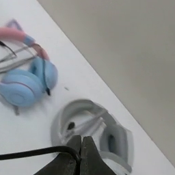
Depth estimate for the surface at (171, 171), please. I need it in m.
~0.811 m
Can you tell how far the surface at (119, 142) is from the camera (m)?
~0.627 m
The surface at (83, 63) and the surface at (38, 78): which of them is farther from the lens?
The surface at (83, 63)
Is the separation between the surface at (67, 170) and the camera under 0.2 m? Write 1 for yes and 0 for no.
1
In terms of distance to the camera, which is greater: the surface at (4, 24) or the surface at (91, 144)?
The surface at (4, 24)
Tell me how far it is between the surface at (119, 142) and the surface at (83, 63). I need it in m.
~0.292 m
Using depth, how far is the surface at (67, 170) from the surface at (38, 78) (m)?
~0.510 m
